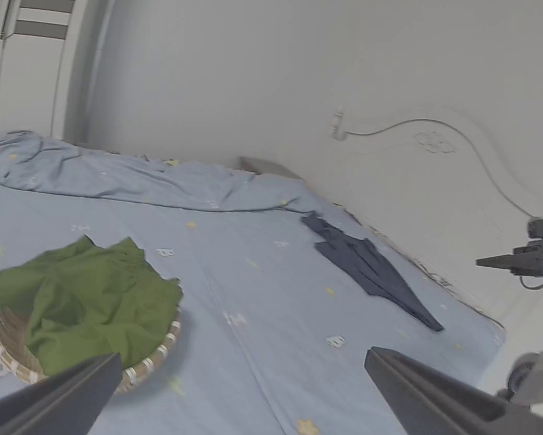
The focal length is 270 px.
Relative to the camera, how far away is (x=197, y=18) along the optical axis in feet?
4.82

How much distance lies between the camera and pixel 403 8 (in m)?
1.29

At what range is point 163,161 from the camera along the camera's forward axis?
1.26 metres

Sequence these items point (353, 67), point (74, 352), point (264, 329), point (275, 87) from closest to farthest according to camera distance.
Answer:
1. point (74, 352)
2. point (264, 329)
3. point (353, 67)
4. point (275, 87)

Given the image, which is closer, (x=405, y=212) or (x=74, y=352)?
(x=74, y=352)

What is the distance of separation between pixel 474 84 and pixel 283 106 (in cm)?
138.0

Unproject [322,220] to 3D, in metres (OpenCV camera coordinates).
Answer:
(0.237, 0.011, 1.245)

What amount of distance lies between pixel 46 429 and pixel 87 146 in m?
1.93

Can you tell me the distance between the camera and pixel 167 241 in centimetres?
66.7

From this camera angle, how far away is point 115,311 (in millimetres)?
353

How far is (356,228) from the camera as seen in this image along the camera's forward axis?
1364 mm

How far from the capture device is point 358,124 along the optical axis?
1571 mm

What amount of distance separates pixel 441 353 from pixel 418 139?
3.339 feet

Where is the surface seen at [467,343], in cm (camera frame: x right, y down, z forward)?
(63.8, 39.3, 71.3)

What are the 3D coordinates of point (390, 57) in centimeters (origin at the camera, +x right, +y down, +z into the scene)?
(70.9, -92.8, 139.0)

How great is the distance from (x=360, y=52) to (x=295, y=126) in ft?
2.39

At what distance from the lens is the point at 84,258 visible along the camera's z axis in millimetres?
355

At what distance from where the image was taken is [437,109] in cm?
117.2

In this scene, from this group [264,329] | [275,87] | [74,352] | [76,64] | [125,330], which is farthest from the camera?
[275,87]

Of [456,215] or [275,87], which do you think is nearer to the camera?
[456,215]

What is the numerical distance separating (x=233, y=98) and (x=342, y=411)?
6.319ft

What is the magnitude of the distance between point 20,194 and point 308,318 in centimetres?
86.4
